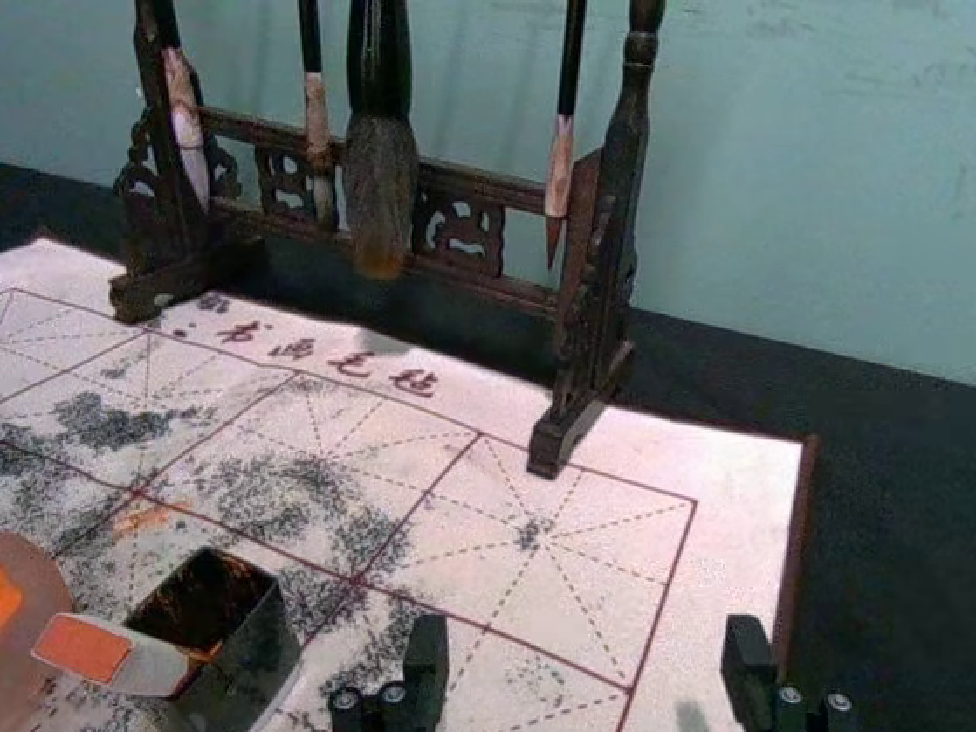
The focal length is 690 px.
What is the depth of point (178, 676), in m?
0.158
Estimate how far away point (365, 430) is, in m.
0.308
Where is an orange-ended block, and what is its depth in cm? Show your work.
Pixel: (79, 647)
Opposite edges: (42, 634), (121, 663)
Size in pixels = sqrt((121 - 42)**2 + (663 - 634)**2) = 84 px
Actual size ~ 1.6 cm
Distance = focal length * actual size / size in pixels = 690 * 1.6 / 84 = 13.1 cm
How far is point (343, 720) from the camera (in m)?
0.130
